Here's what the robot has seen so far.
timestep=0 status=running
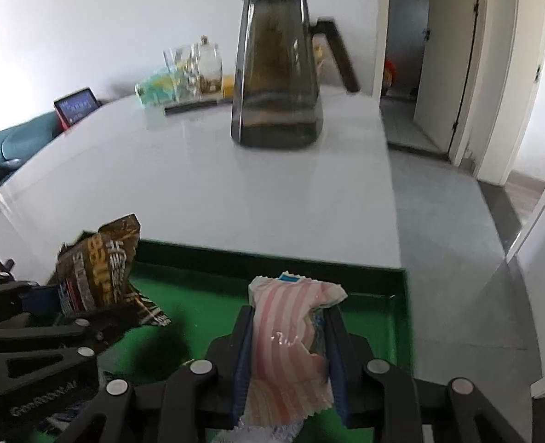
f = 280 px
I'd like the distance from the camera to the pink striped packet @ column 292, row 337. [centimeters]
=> 9.9
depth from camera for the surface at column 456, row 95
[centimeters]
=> 171.7
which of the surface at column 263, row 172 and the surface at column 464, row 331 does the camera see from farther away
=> surface at column 464, row 331
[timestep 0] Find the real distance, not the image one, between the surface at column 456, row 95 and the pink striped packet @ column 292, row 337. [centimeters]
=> 239.4
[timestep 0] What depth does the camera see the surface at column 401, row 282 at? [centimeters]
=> 18.5
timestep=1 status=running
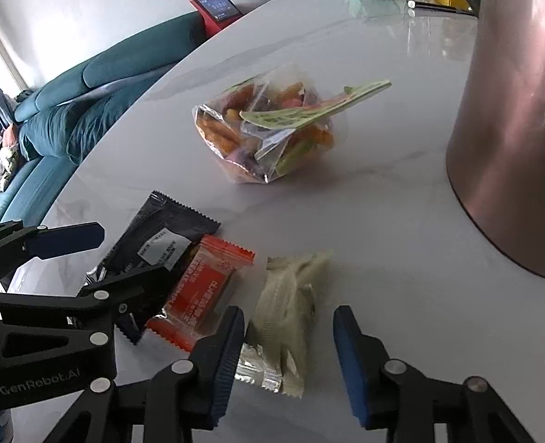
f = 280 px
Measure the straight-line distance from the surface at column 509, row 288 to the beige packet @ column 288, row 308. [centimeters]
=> 12.0
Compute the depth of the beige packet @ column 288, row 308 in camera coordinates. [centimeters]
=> 11.1
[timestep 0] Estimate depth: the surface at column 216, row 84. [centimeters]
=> 66.0
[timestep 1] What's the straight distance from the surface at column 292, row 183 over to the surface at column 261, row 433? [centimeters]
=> 14.5
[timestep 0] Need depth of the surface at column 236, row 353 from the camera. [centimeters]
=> 8.2
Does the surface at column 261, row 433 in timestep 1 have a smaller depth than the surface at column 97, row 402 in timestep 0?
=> No.
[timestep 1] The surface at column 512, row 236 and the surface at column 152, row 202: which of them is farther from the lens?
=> surface at column 152, row 202
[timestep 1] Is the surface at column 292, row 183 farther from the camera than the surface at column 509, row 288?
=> Yes.
